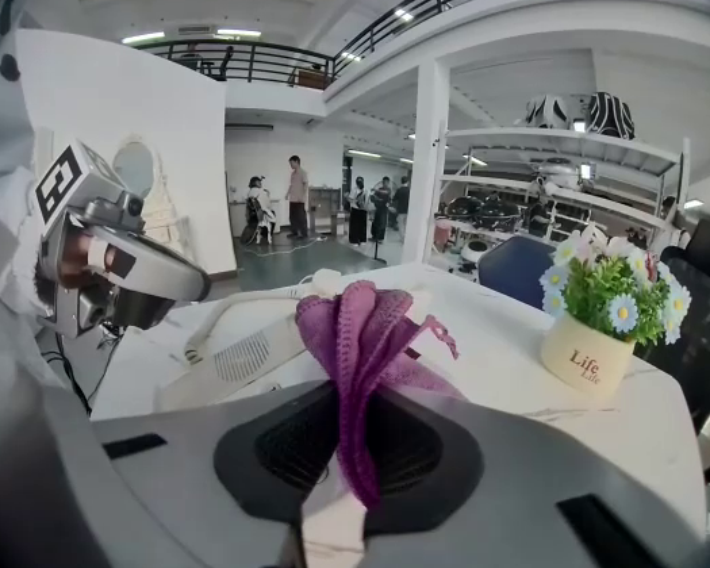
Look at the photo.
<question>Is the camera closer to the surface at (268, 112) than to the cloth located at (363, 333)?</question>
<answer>nope</answer>
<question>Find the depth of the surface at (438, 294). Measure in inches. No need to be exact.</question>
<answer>16 inches</answer>
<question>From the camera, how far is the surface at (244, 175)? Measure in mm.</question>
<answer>3594 millimeters</answer>
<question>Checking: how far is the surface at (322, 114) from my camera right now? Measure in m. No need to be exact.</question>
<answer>3.11 meters</answer>
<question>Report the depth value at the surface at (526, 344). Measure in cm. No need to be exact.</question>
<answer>26 centimeters</answer>
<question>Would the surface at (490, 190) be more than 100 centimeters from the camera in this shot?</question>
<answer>yep</answer>
